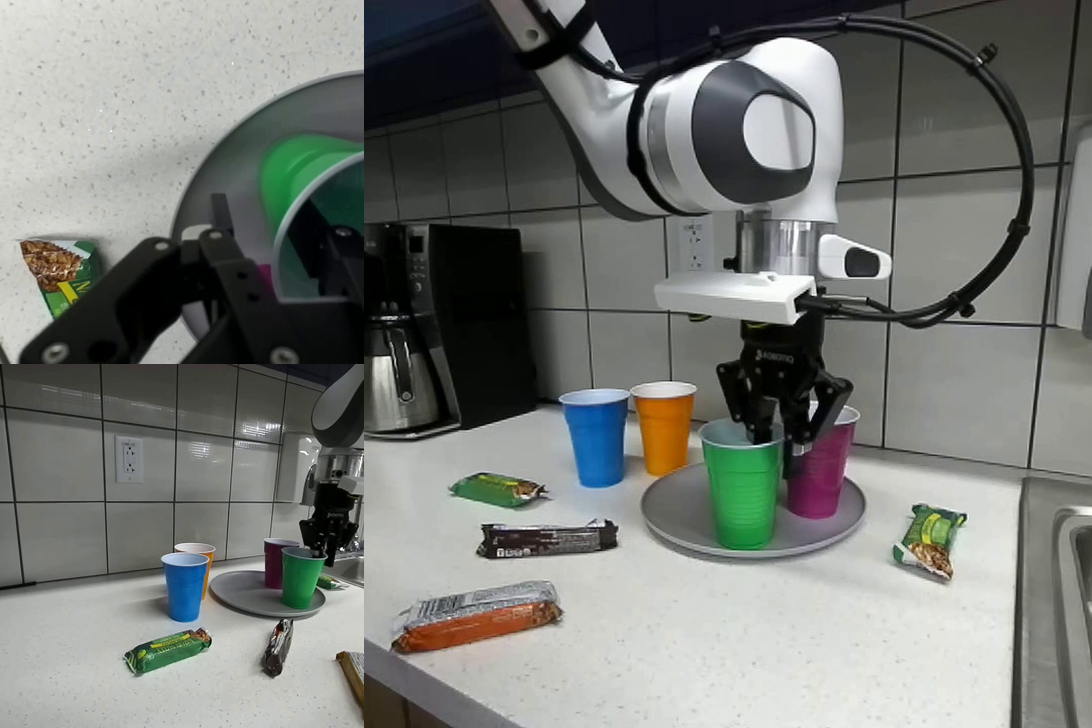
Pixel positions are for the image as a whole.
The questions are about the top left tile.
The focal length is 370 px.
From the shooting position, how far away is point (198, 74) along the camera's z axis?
0.776 feet

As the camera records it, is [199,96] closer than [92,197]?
Yes

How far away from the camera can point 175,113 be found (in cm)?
24.5

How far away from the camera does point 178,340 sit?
311 mm

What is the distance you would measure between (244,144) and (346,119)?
0.07 m

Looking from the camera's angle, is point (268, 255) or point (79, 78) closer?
point (79, 78)

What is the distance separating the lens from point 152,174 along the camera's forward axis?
0.850 feet

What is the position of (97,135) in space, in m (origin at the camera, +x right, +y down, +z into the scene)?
(-0.056, -0.031, 0.249)

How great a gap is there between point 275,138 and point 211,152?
0.05m

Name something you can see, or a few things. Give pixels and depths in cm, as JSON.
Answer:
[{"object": "green-wrapped bar", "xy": [62, 276], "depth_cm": 26.6}, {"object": "bench", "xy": [43, 125], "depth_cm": 24.6}]

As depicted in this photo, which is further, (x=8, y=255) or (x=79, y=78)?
(x=8, y=255)

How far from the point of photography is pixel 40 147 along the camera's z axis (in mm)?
251

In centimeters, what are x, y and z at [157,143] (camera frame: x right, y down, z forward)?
(-1.7, -2.6, 25.2)

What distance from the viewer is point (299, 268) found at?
16.6 centimetres

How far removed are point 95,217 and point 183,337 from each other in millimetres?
129

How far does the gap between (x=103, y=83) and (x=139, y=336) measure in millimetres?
175

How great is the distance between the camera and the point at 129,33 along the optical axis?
227 millimetres

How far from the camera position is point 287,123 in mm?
246
